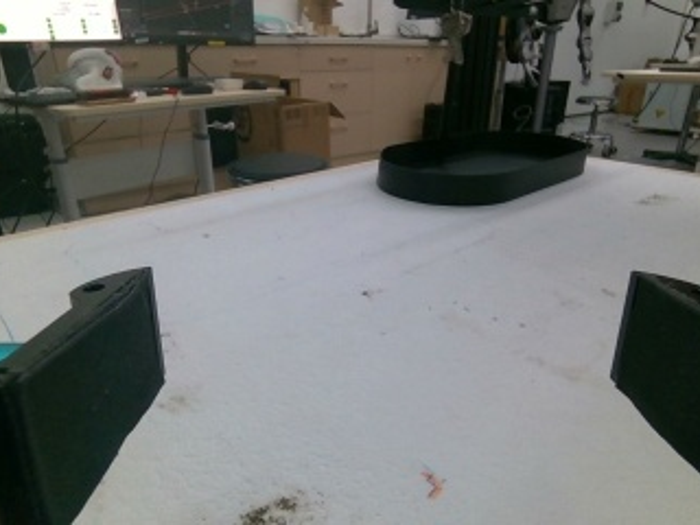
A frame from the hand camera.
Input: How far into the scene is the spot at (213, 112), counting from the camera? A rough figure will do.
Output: 2.3 metres
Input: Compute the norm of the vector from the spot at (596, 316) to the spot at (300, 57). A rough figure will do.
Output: 2.8 metres
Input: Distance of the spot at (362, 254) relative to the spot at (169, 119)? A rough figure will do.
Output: 1.9 metres
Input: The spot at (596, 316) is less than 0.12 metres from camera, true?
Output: no
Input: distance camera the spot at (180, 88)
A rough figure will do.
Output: 1.6 metres
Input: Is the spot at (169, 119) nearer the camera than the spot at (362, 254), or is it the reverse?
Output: the spot at (362, 254)
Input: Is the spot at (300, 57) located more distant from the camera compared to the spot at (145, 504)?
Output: yes
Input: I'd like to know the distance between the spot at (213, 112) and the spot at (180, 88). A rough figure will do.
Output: 0.7 metres
